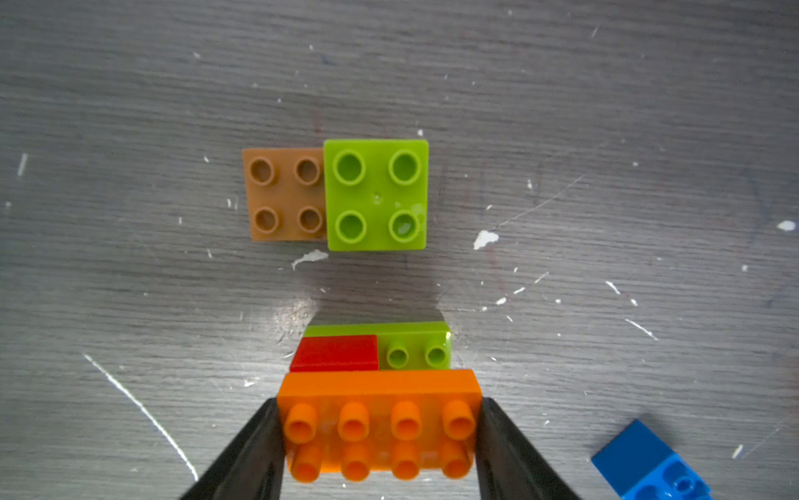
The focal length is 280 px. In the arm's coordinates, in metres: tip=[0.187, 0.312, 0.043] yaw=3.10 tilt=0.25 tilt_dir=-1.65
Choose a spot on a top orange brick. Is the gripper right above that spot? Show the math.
Top orange brick: pixel (379, 425)
Going straight down, the gripper lands at: (391, 411)
Offset right in the picture: about -0.004 m
Offset up in the picture: about 0.002 m
Picture right, in the arm's axes = (cos(yaw), sin(yaw)) = (cos(3.10), sin(3.10)) = (-0.999, 0.042)
Picture up, in the arm's axes = (-sin(yaw), cos(yaw)) = (-0.042, -0.999)
Move = offset right * picture right + offset up * picture up = -0.004 * (-0.999, 0.042) + 0.002 * (-0.042, -0.999) = (0.004, -0.002) m
Goal = tip + move = (0.187, 0.312) + (0.004, -0.002) = (0.191, 0.310) m
Length of the move = sqrt(0.004^2 + (-0.002)^2) = 0.004 m
Lined up (within 0.02 m)? 0.004 < 0.02, so yes
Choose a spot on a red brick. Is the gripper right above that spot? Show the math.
Red brick: pixel (334, 352)
Going straight down, the gripper lands at: (391, 411)
Offset right in the picture: about -0.021 m
Offset up in the picture: about 0.011 m
Picture right, in the arm's axes = (cos(yaw), sin(yaw)) = (cos(3.10), sin(3.10)) = (-0.999, 0.042)
Picture up, in the arm's axes = (-sin(yaw), cos(yaw)) = (-0.042, -0.999)
Move = offset right * picture right + offset up * picture up = -0.021 * (-0.999, 0.042) + 0.011 * (-0.042, -0.999) = (0.021, -0.012) m
Goal = tip + move = (0.187, 0.312) + (0.021, -0.012) = (0.208, 0.300) m
Length of the move = sqrt(0.021^2 + (-0.012)^2) = 0.024 m
Lined up (within 0.02 m)? 0.024 >= 0.02, so no
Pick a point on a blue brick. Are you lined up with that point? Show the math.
Blue brick: pixel (653, 470)
Going straight down, the gripper lands at: (391, 411)
Offset right in the picture: about 0.118 m
Offset up in the picture: about -0.045 m
Picture right, in the arm's axes = (cos(yaw), sin(yaw)) = (cos(3.10), sin(3.10)) = (-0.999, 0.042)
Picture up, in the arm's axes = (-sin(yaw), cos(yaw)) = (-0.042, -0.999)
Move = offset right * picture right + offset up * picture up = 0.118 * (-0.999, 0.042) + (-0.045) * (-0.042, -0.999) = (-0.116, 0.050) m
Goal = tip + move = (0.187, 0.312) + (-0.116, 0.050) = (0.071, 0.362) m
Length of the move = sqrt((-0.116)^2 + 0.050^2) = 0.126 m
Lined up (within 0.02 m)? 0.126 >= 0.02, so no
